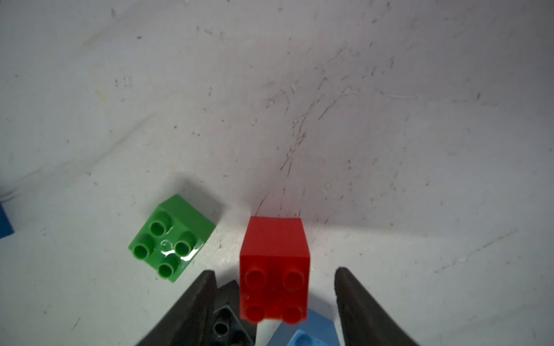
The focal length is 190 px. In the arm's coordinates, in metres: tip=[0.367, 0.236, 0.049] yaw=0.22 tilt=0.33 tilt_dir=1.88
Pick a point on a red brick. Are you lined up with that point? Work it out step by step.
Red brick: at (274, 270)
Spot straight below the gripper: (274, 280)
Error right in the image ≈ 0.000 m
Error up in the image ≈ 0.009 m
Image right, in the arm's axes = (cos(yaw), sin(yaw)) = (cos(0.22), sin(0.22)) = (0.976, 0.218)
Image up, in the arm's axes = (-sin(yaw), cos(yaw)) = (-0.218, 0.976)
Move = error right · image right + error up · image up = 0.000 · (0.976, 0.218) + 0.009 · (-0.218, 0.976) = (-0.002, 0.009) m
Target = tip + move = (0.367, 0.236) + (-0.002, 0.009) = (0.365, 0.245) m
Distance to move = √((-0.002)² + 0.009²) = 0.009 m
Lined up (within 0.02 m)? 0.009 < 0.02, so yes
